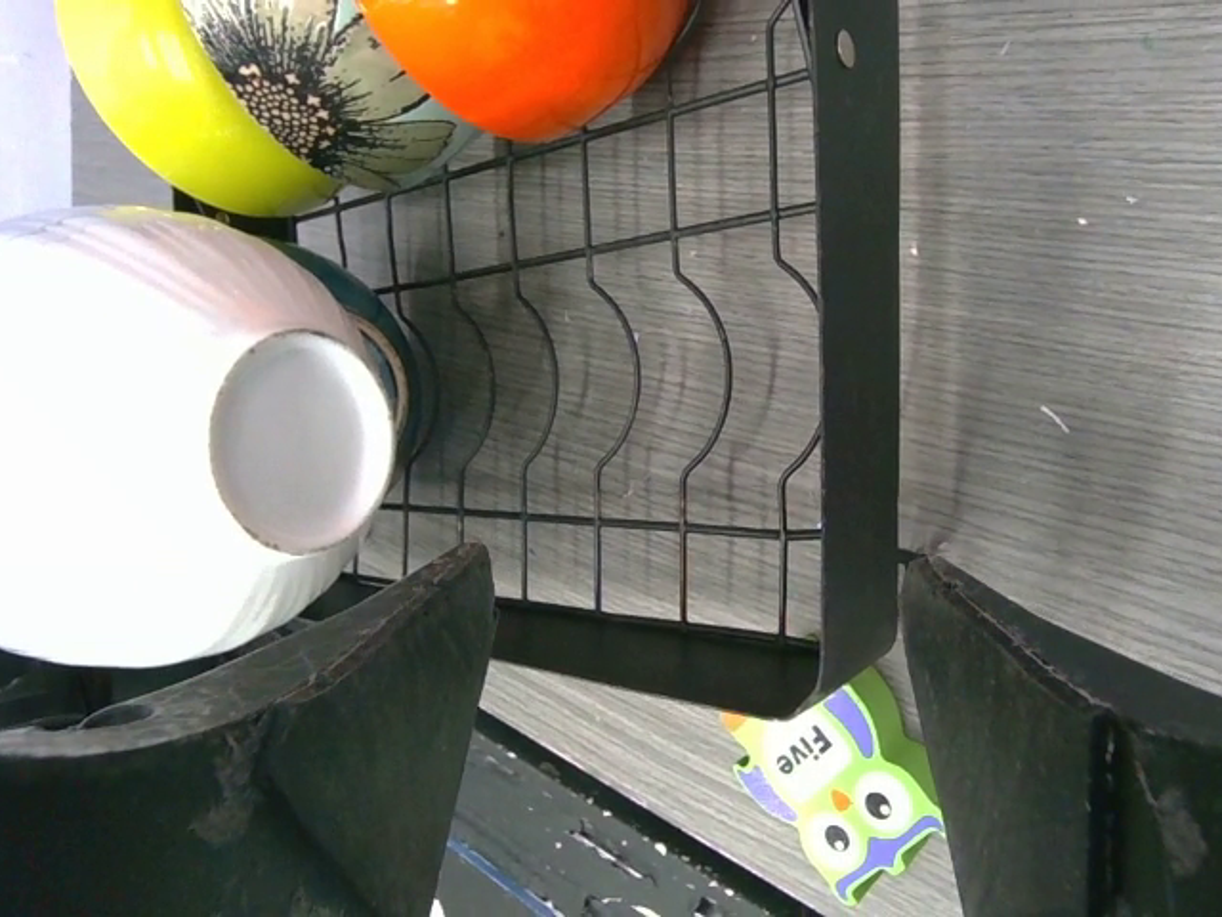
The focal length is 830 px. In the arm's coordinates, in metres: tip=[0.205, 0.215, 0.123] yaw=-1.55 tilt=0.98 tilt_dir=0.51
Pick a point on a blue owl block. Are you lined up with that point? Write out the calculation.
Blue owl block: pixel (831, 768)
Spot straight below the gripper: (821, 538)
Error right in the picture ≈ -0.022 m
Error up in the picture ≈ -0.076 m
Picture right, in the arm's axes = (cos(yaw), sin(yaw)) = (cos(-1.55), sin(-1.55)) = (0.021, -1.000)
Picture up, in the arm's axes = (-sin(yaw), cos(yaw)) = (1.000, 0.021)
Move = error right × picture right + error up × picture up = -0.022 × (0.021, -1.000) + (-0.076) × (1.000, 0.021) = (-0.076, 0.020) m
Goal = tip + move = (0.205, 0.215) + (-0.076, 0.020) = (0.129, 0.235) m
Length of the move = √((-0.076)² + 0.020²) = 0.079 m
Lined up (within 0.02 m)? 0.079 ≥ 0.02, so no
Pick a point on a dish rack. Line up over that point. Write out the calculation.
Dish rack: pixel (634, 272)
Spot straight below the gripper: (821, 538)
Error right in the picture ≈ -0.101 m
Error up in the picture ≈ 0.079 m
Picture right, in the arm's axes = (cos(yaw), sin(yaw)) = (cos(-1.55), sin(-1.55)) = (0.021, -1.000)
Picture up, in the arm's axes = (-sin(yaw), cos(yaw)) = (1.000, 0.021)
Move = error right × picture right + error up × picture up = -0.101 × (0.021, -1.000) + 0.079 × (1.000, 0.021) = (0.077, 0.103) m
Goal = tip + move = (0.205, 0.215) + (0.077, 0.103) = (0.282, 0.318) m
Length of the move = √(0.077² + 0.103²) = 0.129 m
Lined up before moving (within 0.02 m)? 0.129 ≥ 0.02, so no
